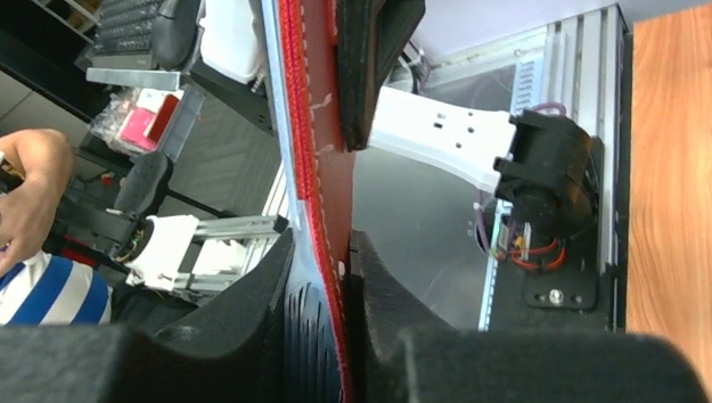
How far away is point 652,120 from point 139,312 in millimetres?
930

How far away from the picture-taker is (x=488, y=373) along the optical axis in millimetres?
33

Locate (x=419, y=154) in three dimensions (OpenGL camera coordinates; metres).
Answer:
(0.061, 0.046, -0.469)

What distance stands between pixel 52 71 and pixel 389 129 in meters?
4.16

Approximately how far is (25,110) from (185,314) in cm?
363.8

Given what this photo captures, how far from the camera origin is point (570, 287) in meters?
0.48

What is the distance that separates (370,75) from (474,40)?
0.68 m

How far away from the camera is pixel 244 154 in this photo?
109.96 inches

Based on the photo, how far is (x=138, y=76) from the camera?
60.9 cm

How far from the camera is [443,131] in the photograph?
0.45 m

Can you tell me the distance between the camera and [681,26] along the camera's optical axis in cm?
55.4

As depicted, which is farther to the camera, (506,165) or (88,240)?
(88,240)

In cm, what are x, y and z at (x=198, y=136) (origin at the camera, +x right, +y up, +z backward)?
(-109.6, 45.8, -337.7)

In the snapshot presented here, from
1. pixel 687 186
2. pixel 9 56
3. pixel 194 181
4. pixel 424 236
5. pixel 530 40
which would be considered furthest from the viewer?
pixel 9 56

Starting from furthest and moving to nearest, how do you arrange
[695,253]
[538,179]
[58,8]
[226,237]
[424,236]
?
[58,8], [226,237], [424,236], [695,253], [538,179]

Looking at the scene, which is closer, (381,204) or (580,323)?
(580,323)

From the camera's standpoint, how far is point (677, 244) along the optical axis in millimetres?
453

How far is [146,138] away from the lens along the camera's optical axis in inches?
130.41

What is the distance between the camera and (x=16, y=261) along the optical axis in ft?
2.78

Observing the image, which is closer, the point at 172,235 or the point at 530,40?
the point at 530,40

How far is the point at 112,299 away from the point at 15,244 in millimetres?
249

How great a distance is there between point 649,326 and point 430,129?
10.18 inches

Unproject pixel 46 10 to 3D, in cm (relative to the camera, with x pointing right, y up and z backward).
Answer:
(-255.2, 157.0, -388.8)
